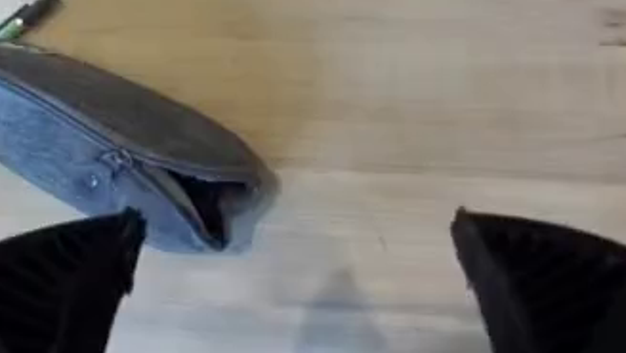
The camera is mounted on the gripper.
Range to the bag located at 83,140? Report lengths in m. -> The camera is 0.399 meters from the bag located at 83,140.
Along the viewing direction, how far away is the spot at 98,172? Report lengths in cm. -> 41.4 centimeters.
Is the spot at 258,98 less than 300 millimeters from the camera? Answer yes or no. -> No.
